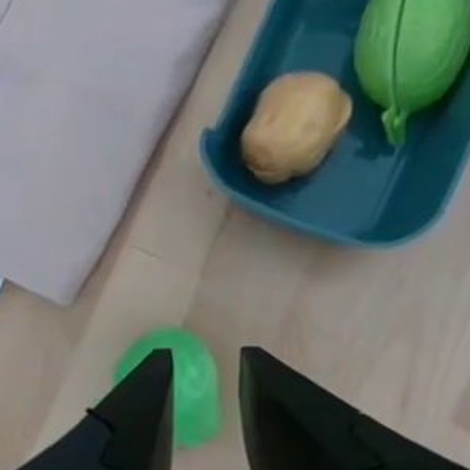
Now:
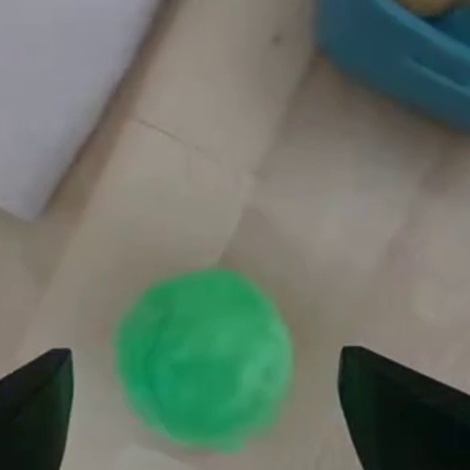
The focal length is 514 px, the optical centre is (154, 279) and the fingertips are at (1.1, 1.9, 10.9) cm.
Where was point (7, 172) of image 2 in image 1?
[52, 278]
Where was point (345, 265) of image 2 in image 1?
[259, 325]
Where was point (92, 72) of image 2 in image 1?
[100, 222]
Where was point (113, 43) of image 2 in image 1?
[112, 203]
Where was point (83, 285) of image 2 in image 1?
[98, 343]
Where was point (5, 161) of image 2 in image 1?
[51, 273]
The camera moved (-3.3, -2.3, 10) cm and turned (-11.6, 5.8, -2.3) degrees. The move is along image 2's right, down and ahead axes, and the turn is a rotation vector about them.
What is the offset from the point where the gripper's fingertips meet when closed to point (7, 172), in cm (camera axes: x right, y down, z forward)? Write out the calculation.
Same point in image 1: (52, 278)
Lens distortion: small, but the parallax is too slight for a reliable depth
Depth ≈ 14.5 cm
Right of the camera = (x - centre x) * depth / focal length = (7 - 154) * 14.5 / 514 = -4.1 cm
Down from the camera = (y - centre y) * depth / focal length = (172 - 279) * 14.5 / 514 = -3.0 cm
From the fingertips = (right, down, depth) - fingertips = (-4.1, -3.0, 14.5) - (1.1, 1.9, 10.9) = (-5.2, -4.9, 3.6) cm
Would the fingertips close on that exact spot? no
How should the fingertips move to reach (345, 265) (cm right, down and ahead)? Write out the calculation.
Same point in image 1: (259, 325)
Lens distortion: small
With the camera's turn undone = (259, 325) rotated by (11.6, -5.8, 2.3) degrees = (206, 224)
Disparity in x = 206 - 345 = -139 px
Pixels from centre = 206 - 154 = 52 px
Depth = (focal length * move right - pixels from centre * move ahead) / disparity = (514 * (-3.3) - 52 * 10) / (-139) = (-1696.2 - 520) / (-139) = -2216.2 / (-139) = 15.9 cm
Right of the camera = (x - centre x) * depth / focal length = (345 - 154) * 15.9 / 514 = 5.9 cm
Down from the camera = (y - centre y) * depth / focal length = (265 - 279) * 15.9 / 514 = -0.4 cm
From the fingertips = (right, down, depth) - fingertips = (5.9, -0.4, 15.9) - (1.1, 1.9, 10.9) = (4.8, -2.3, 5.0) cm
Would the fingertips close on that exact spot? no
